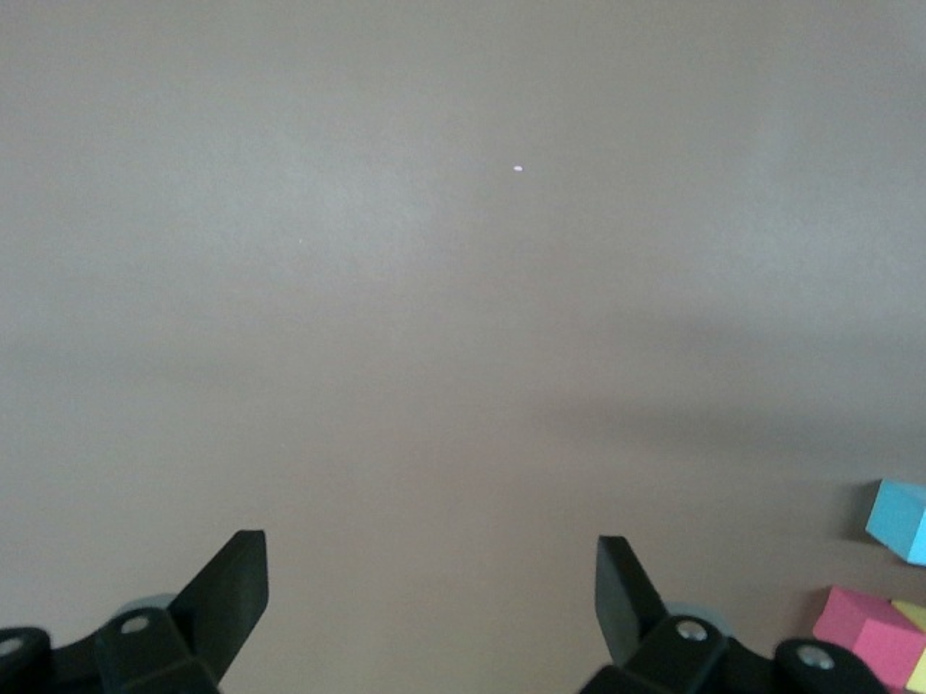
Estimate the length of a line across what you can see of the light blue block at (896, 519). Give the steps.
Real size ≈ 6.9 cm
Endpoints: (896, 482), (896, 553)
Apparent size = 553 - 482 = 71 px
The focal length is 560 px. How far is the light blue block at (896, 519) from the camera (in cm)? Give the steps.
Distance = focal length * real size / apparent size = 560 * 6.9 / 71 = 54.4 cm
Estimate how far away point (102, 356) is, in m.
0.619
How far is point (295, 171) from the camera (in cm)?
57.1
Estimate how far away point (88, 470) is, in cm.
64.3
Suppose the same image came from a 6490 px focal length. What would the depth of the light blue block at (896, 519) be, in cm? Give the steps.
Distance = focal length * real size / apparent size = 6490 * 6.9 / 71 = 630.7 cm
